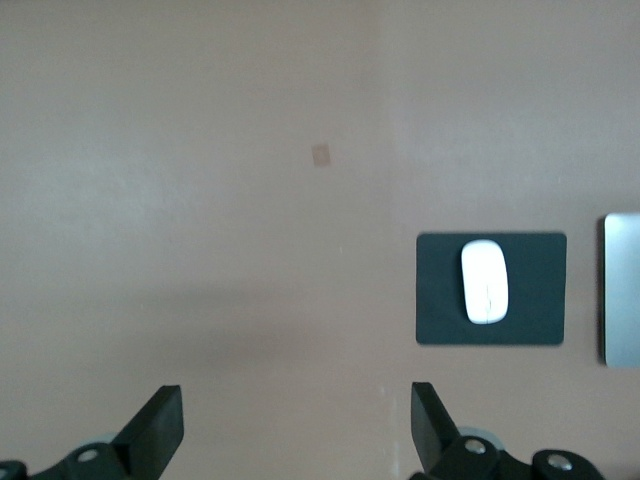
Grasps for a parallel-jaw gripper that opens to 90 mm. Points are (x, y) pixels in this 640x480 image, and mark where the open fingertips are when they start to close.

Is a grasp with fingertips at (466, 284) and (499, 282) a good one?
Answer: No

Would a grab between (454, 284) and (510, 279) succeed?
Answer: Yes

